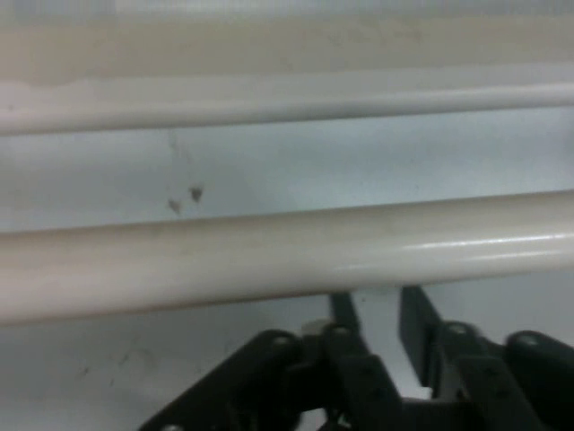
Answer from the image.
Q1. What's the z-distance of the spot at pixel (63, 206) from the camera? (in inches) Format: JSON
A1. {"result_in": 10.0}

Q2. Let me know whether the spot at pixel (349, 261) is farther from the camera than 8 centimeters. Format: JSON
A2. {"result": true}

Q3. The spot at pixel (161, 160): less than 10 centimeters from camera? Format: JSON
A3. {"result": false}

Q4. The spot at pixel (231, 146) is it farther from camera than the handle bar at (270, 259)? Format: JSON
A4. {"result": true}

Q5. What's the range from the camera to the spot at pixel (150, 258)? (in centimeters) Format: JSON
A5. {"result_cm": 12.9}

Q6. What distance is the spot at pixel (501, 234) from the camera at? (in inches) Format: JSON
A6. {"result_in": 5.6}

